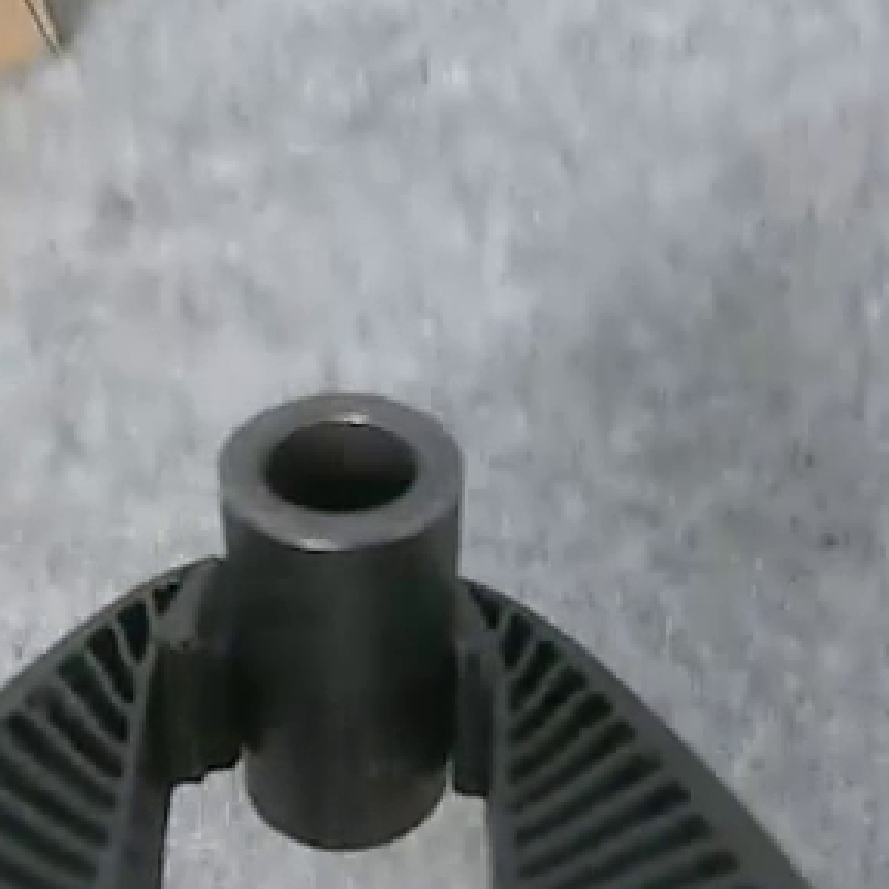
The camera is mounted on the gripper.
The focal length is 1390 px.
Input: Check whether the sleeve measures more than 1 cm from side to side.
[A] Yes
[B] No
Output: A
Input: Work out how long the sleeve is.
[A] 7.3 cm
[B] 12.7 cm
[C] 4.2 cm
Output: C
Input: Depth estimate for the sleeve, please.
[A] 11.3 cm
[B] 3.1 cm
[C] 5.9 cm
[D] 21.6 cm
Output: A
